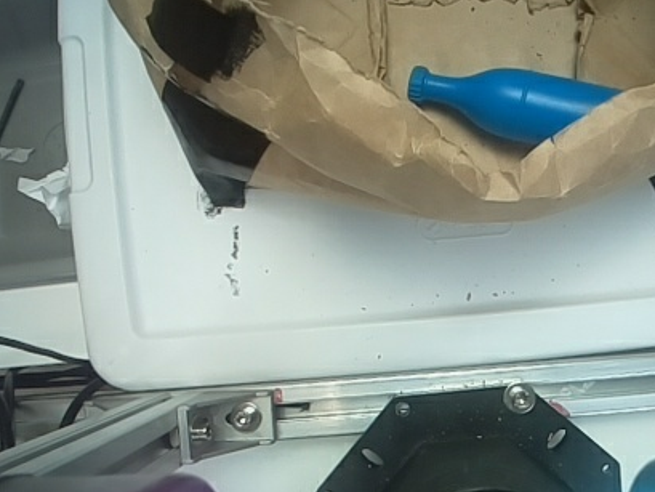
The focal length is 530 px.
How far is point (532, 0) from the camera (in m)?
0.293
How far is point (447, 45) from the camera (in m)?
0.293
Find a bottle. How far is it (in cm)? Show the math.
Location: (535, 112)
Opposite edges: (503, 136), (517, 69)
Size in pixels = sqrt((517 - 503)^2 + (136 - 69)^2) = 68 px
Physical size ≈ 3.6 cm
Depth = focal length * physical size / size in pixels = 530 * 3.6 / 68 = 28.1 cm
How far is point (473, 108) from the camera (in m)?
0.283
